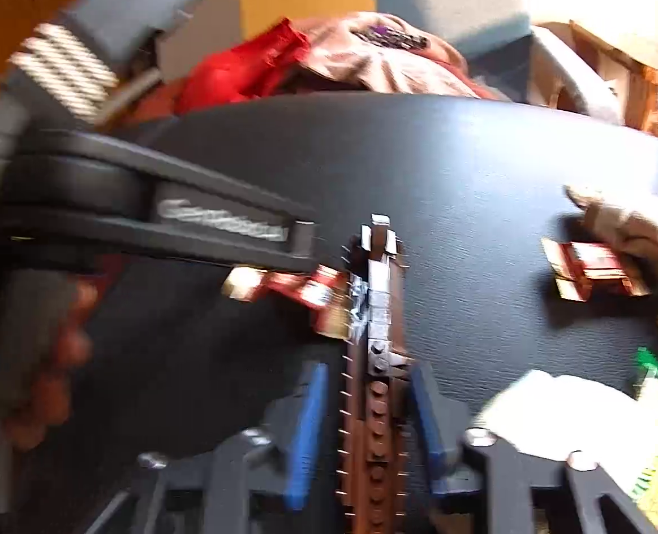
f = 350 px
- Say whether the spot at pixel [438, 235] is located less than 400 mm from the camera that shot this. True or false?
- True
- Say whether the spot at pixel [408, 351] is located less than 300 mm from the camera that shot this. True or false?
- True
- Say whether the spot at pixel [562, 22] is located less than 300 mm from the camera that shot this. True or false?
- False
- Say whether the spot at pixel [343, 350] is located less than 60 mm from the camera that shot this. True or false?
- False
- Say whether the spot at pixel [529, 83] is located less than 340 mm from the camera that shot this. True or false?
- False
